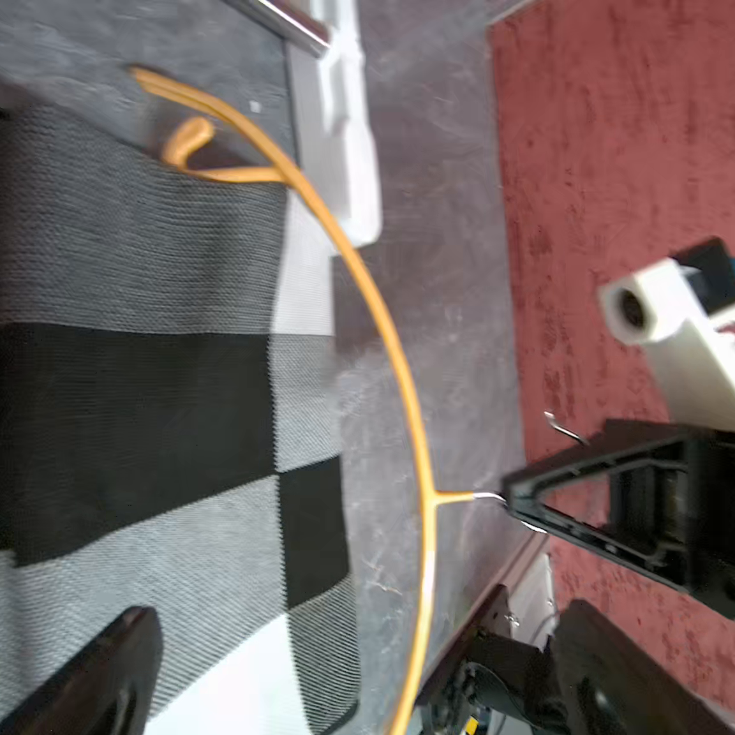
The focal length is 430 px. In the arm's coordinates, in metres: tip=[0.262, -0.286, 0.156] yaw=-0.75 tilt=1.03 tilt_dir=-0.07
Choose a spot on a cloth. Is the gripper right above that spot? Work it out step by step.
Cloth: pixel (44, 442)
Where the gripper would land: (102, 534)
Gap right in the image ≈ -0.022 m
Gap up in the image ≈ 0.035 m
Image right, in the arm's axes = (cos(yaw), sin(yaw)) = (cos(-0.75), sin(-0.75)) = (0.732, -0.682)
Image up, in the arm's axes = (-sin(yaw), cos(yaw)) = (0.682, 0.732)
Move = gap right * image right + gap up * image up = -0.022 * (0.732, -0.682) + 0.035 * (0.682, 0.732) = (0.008, 0.041) m
Goal = tip + move = (0.262, -0.286) + (0.008, 0.041) = (0.270, -0.245) m
Distance to move = sqrt(0.008^2 + 0.041^2) = 0.042 m
Lined up (within 0.02 m)? 0.042 >= 0.02, so no
